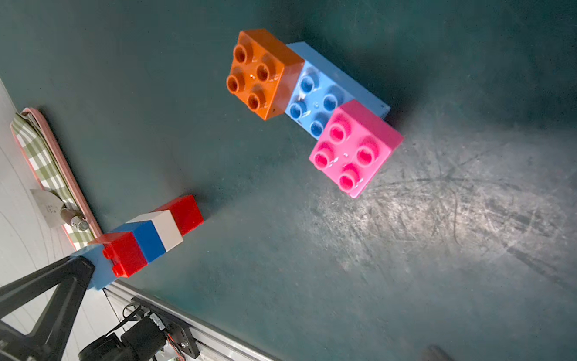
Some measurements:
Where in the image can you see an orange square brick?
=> (263, 73)
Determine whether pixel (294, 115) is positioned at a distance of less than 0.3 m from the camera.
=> Yep
